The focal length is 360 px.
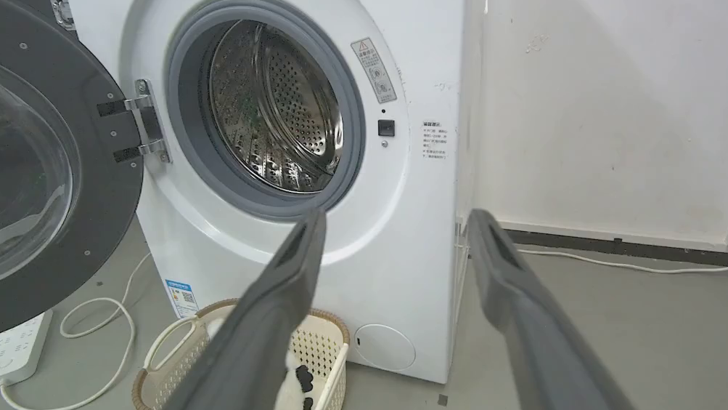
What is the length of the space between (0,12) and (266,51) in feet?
1.35

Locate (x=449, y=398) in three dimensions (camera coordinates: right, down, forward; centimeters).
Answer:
(15.4, 34.7, 63.5)

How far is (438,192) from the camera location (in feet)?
1.51

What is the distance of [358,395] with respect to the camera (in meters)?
0.66

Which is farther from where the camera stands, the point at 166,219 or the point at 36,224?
the point at 166,219

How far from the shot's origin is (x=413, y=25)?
0.39m

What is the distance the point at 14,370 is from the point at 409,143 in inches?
36.13

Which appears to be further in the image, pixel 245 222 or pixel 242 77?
pixel 242 77

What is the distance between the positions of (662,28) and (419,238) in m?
0.73

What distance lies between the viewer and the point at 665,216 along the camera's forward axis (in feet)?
2.81

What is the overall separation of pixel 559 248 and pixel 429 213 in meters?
0.70

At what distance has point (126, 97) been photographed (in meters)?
0.59

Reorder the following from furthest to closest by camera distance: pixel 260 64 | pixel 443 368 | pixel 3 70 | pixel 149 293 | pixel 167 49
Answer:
1. pixel 149 293
2. pixel 260 64
3. pixel 443 368
4. pixel 167 49
5. pixel 3 70

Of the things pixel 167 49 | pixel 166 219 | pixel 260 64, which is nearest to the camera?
pixel 167 49

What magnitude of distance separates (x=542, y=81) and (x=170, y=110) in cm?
79.5

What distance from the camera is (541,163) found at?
0.91m

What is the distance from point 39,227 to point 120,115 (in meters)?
0.19

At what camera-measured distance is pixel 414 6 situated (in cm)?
37.8

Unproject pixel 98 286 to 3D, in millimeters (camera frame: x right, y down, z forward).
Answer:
(-739, 227, 1027)

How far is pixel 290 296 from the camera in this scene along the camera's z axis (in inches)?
3.35

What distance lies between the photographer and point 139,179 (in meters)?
0.61

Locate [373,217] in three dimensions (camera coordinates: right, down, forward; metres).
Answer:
(0.014, 0.019, 0.536)
